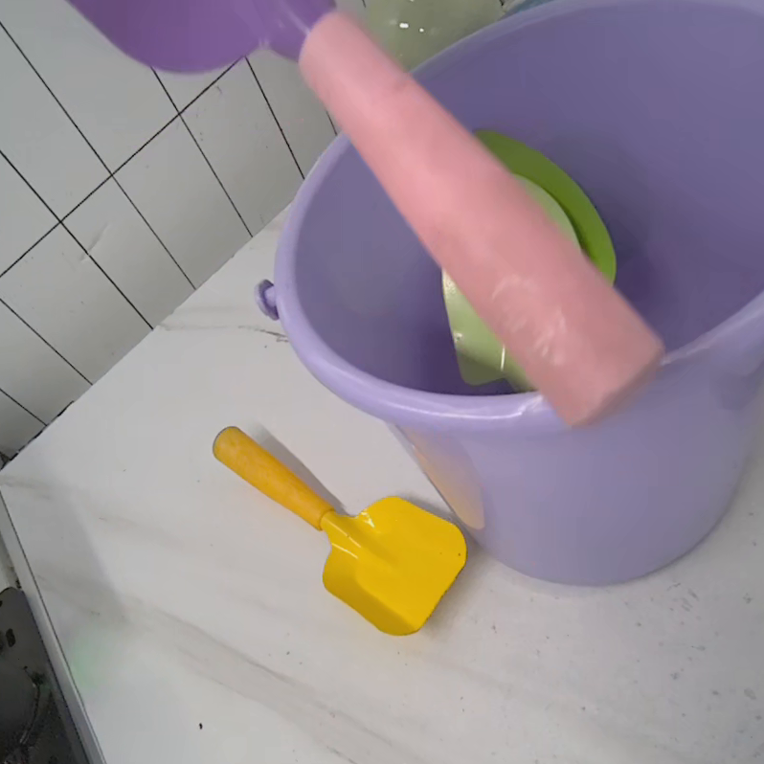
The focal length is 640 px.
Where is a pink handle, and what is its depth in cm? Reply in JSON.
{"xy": [559, 317], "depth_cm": 15.9}
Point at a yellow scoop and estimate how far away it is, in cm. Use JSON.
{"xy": [399, 552], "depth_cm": 37.8}
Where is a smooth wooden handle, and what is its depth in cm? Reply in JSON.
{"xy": [240, 452], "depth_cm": 43.4}
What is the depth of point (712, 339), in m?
0.170
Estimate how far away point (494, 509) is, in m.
0.276
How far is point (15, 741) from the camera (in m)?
0.401
